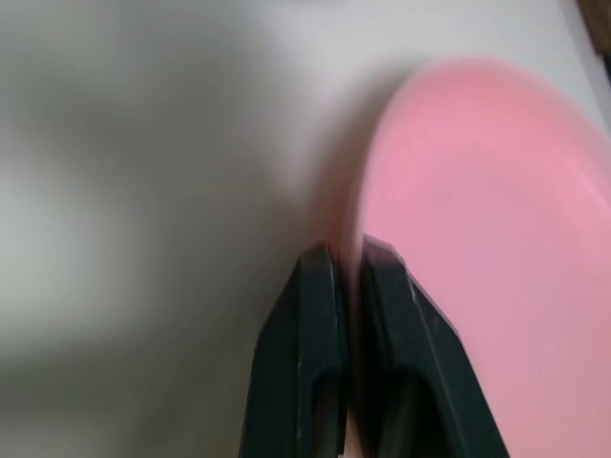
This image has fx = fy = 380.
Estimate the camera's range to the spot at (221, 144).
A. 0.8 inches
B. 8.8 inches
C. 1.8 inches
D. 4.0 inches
D.
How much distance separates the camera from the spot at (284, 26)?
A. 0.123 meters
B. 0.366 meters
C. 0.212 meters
A.
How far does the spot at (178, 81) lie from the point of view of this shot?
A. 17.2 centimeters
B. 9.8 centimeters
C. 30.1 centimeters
B.
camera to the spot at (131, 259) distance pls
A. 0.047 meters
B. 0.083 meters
B.
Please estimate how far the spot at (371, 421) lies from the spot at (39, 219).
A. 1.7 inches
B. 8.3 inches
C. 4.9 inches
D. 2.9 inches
D.
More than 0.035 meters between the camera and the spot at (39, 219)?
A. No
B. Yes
B.
